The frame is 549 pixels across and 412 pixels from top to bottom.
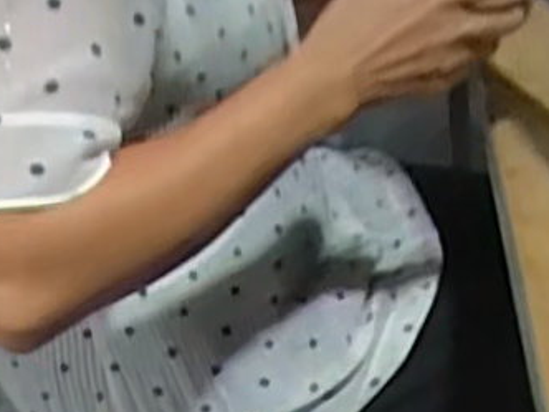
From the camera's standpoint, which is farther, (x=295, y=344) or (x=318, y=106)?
(x=295, y=344)

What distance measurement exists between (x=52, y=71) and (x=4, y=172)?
57mm

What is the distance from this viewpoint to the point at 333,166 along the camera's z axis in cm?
92.6

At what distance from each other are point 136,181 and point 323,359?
0.795 feet

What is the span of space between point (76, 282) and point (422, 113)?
449 millimetres

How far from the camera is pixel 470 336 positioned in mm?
776

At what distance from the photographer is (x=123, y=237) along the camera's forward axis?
1.910ft

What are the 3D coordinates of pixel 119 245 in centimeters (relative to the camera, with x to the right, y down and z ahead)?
(-8.0, 2.1, 58.5)

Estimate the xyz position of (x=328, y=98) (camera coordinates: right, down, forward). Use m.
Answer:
(0.030, -0.059, 0.617)

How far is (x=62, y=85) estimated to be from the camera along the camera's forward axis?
0.571 meters

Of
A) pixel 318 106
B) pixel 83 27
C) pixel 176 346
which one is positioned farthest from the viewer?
pixel 176 346

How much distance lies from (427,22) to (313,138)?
0.302 feet

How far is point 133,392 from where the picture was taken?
2.437 ft

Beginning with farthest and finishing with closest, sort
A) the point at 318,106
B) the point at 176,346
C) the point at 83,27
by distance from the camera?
the point at 176,346 > the point at 318,106 > the point at 83,27

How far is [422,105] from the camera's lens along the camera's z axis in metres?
0.947

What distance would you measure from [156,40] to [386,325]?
27.7 cm

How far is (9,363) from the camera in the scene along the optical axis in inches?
29.47

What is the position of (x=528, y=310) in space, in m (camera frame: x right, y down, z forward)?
(0.130, 0.053, 0.565)

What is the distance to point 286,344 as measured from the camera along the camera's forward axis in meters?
0.754

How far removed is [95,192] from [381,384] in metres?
0.299

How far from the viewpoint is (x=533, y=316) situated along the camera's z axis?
55.6 cm

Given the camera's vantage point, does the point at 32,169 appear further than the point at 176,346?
No

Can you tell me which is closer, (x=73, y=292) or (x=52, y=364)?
(x=73, y=292)
